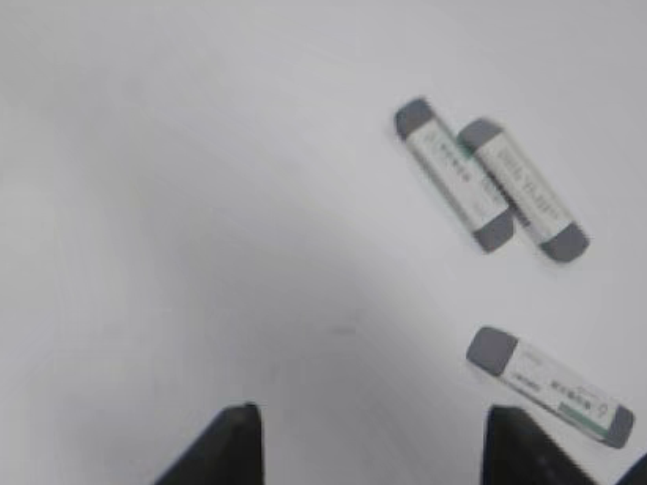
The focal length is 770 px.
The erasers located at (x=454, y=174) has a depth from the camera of 29.4 centimetres.
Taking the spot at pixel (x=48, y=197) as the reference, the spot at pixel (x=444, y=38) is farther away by 4.3 centimetres.
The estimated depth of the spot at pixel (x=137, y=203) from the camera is 27.7 centimetres.
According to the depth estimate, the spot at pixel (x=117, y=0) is 29.4 centimetres from the camera.
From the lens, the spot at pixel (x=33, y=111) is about 27.9 centimetres away.
